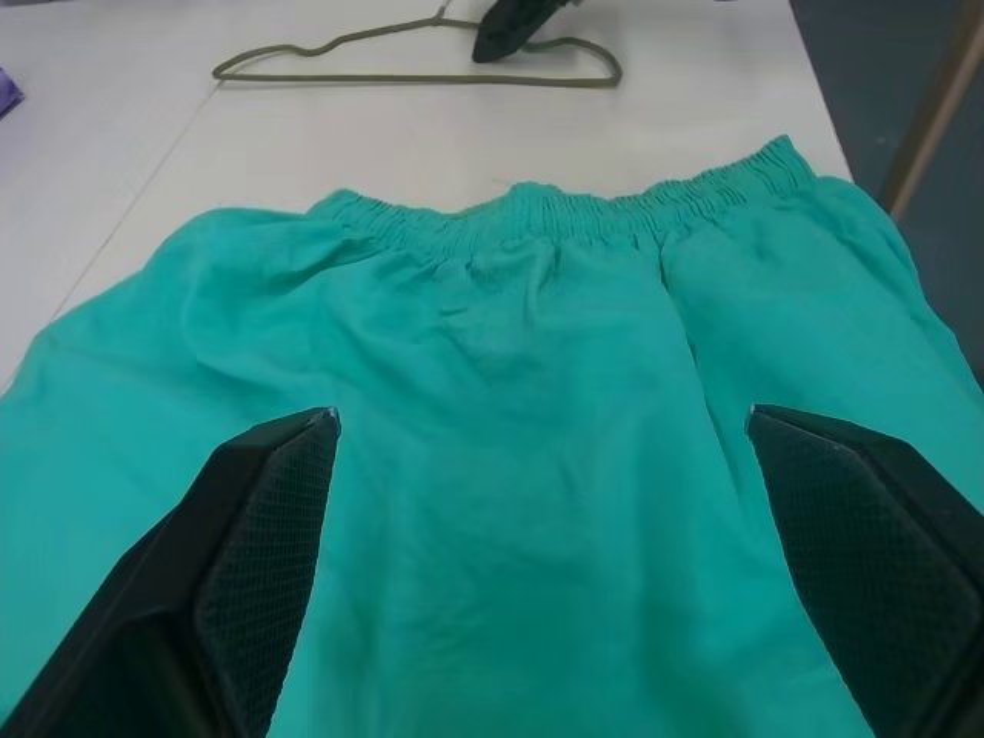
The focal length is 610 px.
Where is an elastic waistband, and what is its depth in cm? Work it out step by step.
Position in the image: (774, 172)
Edge pixels: (362, 228), (812, 173)
Span in the image = √((812 - 362)² + (228 - 173)²) = 453 px
Real span ≈ 18.7 cm
Depth = focal length · real span / span in the image = 610 · 18.7 / 453 = 25.2 cm
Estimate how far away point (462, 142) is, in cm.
33.1
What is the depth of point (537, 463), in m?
0.186
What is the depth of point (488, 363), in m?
0.210
